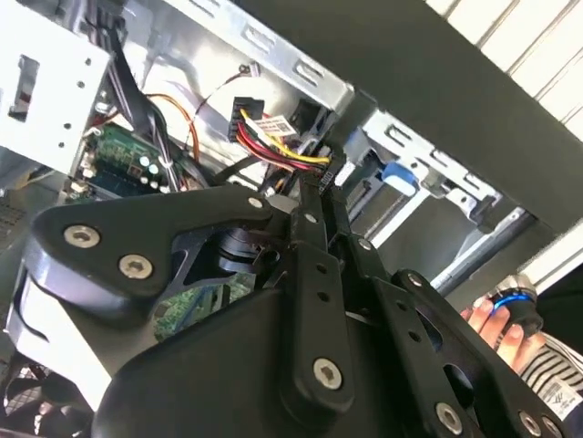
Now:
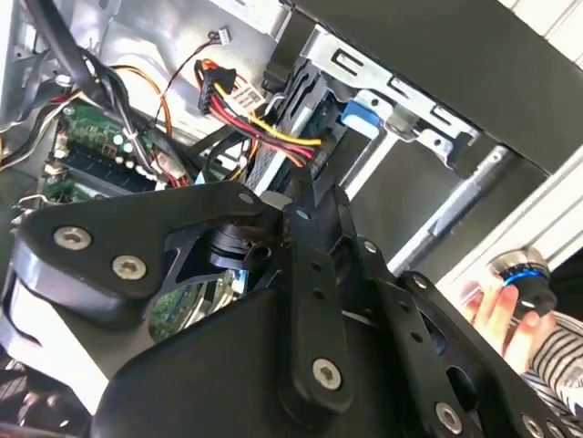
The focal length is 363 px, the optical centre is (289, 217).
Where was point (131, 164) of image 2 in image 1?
[156, 184]
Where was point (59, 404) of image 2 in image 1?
[72, 415]
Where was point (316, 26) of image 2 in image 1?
[375, 105]
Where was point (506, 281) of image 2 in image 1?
[497, 303]
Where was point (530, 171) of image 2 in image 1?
[542, 230]
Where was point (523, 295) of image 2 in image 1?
[514, 318]
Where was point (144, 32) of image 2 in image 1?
[176, 61]
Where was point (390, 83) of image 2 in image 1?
[432, 154]
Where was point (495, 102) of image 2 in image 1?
[519, 174]
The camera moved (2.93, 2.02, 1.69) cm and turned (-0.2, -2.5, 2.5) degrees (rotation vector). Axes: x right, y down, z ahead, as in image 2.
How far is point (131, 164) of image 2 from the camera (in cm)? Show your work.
Same point in image 1: (156, 184)
Lens distortion: small
With the camera's turn undone = (156, 184) rotated by (0.2, 2.5, -2.5) degrees = (172, 189)
Shift in x = 172 - 131 = 41 px
Pixels from centre = 172 - 289 = -117 px
Depth = (focal length × move right - pixels from centre × move ahead) / shift = (363 × 2.93 - (-117) × 1.69) / 41 = (1063.59 - (-197.73)) / 41 = 1261.32 / 41 = 30.8 cm
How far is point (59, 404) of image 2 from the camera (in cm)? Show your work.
Same point in image 1: (72, 415)
Lens distortion: small
With the camera's turn undone = (72, 415) rotated by (0.2, 2.5, -2.5) degrees = (102, 417)
Shift in x = 102 - 59 = 43 px
Pixels from centre = 102 - 289 = -187 px
Depth = (focal length × move right - pixels from centre × move ahead) / shift = (363 × 2.93 - (-187) × 1.69) / 43 = (1063.59 - (-316.03)) / 43 = 1379.62 / 43 = 32.1 cm
